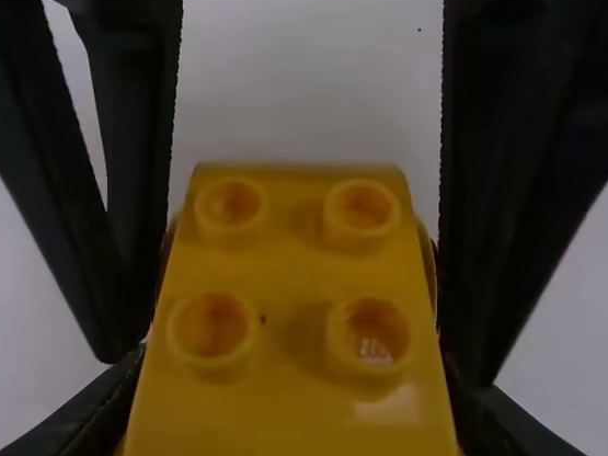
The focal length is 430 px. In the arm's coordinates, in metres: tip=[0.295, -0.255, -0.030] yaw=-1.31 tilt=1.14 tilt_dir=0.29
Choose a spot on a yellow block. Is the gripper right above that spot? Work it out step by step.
Yellow block: pixel (287, 266)
Where the gripper would land: (282, 371)
Offset right in the image ~ 0.004 m
Offset up in the image ~ -0.002 m
Image right, in the arm's axes = (cos(yaw), sin(yaw)) = (cos(-1.31), sin(-1.31)) = (0.258, -0.966)
Image up, in the arm's axes = (-sin(yaw), cos(yaw)) = (0.966, 0.258)
Move = offset right * image right + offset up * image up = 0.004 * (0.258, -0.966) + (-0.002) * (0.966, 0.258) = (-0.001, -0.004) m
New position = tip + move = (0.295, -0.255) + (-0.001, -0.004) = (0.294, -0.259) m
Distance to move = sqrt((-0.001)**2 + (-0.004)**2) = 0.004 m
Lined up (within 0.02 m)? 0.004 < 0.02, so yes
